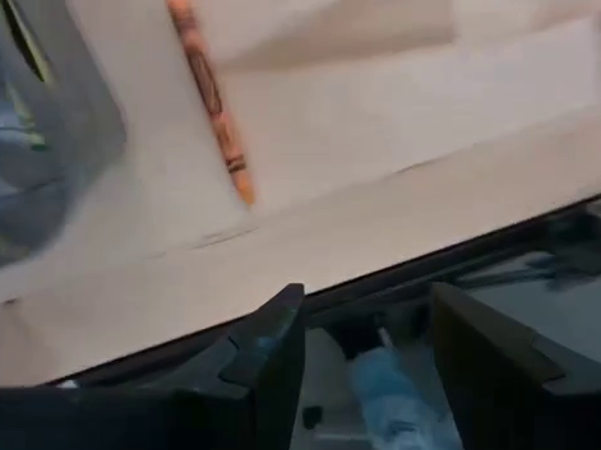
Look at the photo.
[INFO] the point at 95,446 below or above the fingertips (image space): below
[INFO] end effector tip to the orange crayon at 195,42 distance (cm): 14
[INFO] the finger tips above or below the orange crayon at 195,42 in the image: below
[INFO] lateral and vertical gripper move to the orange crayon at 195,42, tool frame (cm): 7 left and 7 up
